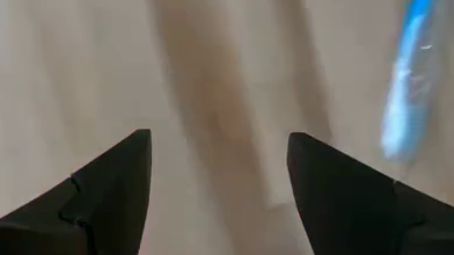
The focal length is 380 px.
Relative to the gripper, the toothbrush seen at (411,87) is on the right.
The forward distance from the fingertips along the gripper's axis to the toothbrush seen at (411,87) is 10.7 centimeters.
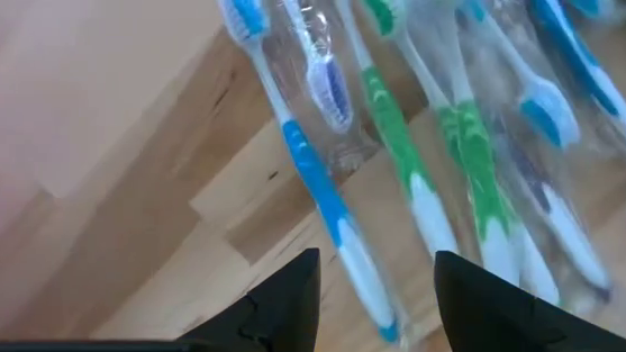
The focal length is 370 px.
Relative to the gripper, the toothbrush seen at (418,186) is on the right.
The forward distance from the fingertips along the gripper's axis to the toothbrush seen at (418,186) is 7.1 centimeters.
